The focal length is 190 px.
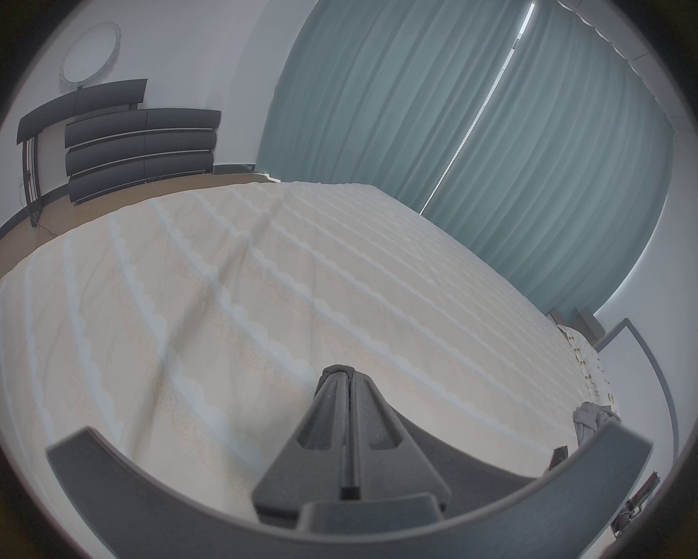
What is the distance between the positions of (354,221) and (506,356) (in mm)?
459

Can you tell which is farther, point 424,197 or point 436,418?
point 424,197

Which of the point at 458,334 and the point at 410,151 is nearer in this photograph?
the point at 458,334

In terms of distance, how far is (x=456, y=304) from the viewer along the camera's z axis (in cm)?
36.0

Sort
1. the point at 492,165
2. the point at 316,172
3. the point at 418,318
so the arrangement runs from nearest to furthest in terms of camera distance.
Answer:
the point at 418,318 → the point at 492,165 → the point at 316,172

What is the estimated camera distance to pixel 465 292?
0.435m

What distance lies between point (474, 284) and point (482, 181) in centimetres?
88.4

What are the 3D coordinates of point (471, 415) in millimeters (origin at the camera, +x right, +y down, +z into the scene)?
(151, 167, 173)

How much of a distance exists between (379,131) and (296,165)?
778mm

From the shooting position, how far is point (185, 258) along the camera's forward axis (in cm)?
17.4

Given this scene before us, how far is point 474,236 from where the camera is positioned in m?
1.108

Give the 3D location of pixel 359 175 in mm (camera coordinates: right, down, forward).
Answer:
(87, -767, 1291)

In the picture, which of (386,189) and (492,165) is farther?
(386,189)

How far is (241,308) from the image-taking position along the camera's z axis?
0.554 feet

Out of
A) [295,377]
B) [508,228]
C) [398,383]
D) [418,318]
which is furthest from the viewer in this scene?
[508,228]

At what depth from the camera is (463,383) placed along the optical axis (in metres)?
0.209

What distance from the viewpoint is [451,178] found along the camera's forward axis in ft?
3.364

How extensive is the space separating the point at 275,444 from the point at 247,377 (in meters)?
0.055

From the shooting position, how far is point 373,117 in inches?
41.27

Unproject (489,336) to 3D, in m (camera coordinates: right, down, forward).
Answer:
(0.293, 0.118, 0.325)

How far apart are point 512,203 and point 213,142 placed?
2287mm

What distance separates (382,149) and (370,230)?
1047 mm

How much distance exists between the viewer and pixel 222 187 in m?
0.327
